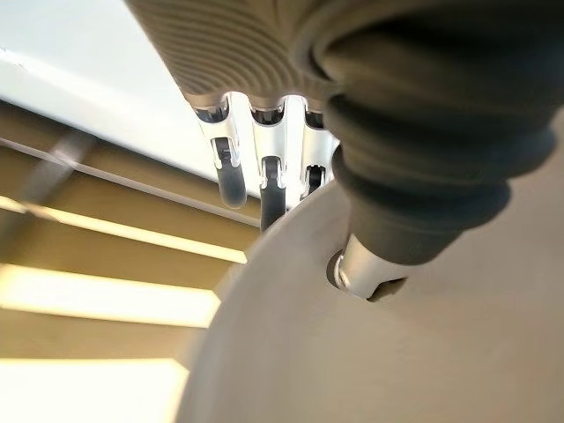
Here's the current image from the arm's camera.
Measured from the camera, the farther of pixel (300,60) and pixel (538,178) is pixel (538,178).
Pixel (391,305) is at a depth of 0.117 meters.
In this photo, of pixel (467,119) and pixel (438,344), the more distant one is pixel (438,344).
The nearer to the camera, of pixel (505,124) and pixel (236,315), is pixel (505,124).
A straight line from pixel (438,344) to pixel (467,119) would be 0.096 meters long.
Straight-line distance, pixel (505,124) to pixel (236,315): 0.103 meters.
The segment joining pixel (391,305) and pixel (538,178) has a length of 0.076 meters.
